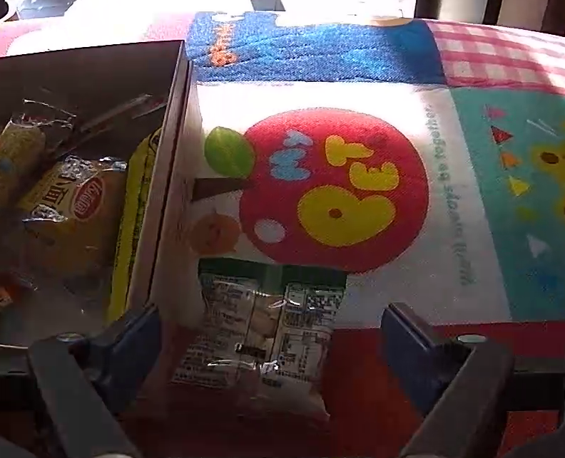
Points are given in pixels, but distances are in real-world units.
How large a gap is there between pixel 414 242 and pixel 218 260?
107mm

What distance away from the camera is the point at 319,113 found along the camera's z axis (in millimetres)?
356

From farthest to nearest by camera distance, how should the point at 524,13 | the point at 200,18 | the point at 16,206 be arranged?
the point at 524,13
the point at 200,18
the point at 16,206

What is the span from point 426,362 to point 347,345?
158mm

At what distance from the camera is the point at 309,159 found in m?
0.330

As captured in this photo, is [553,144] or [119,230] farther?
[553,144]

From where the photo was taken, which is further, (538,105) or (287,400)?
(538,105)

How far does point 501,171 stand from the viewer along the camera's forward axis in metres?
0.322

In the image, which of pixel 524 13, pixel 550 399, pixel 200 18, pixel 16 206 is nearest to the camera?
pixel 550 399

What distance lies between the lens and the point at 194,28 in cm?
41.3

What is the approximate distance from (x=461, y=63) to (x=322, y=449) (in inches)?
12.06

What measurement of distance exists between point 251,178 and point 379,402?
0.154 m

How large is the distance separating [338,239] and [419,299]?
0.056m

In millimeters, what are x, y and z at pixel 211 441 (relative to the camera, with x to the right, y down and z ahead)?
(-31, 96, 226)

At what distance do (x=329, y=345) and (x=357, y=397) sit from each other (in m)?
0.030

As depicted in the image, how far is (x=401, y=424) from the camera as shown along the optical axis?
0.749 feet

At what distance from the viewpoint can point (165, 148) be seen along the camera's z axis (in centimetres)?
25.1

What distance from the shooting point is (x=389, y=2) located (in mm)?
1473

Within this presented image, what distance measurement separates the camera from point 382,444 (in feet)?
0.731

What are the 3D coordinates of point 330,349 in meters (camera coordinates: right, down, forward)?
(0.023, 0.058, 0.253)

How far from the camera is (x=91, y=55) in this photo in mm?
296

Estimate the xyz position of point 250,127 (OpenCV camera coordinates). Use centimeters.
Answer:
(-2.1, -6.7, 34.9)
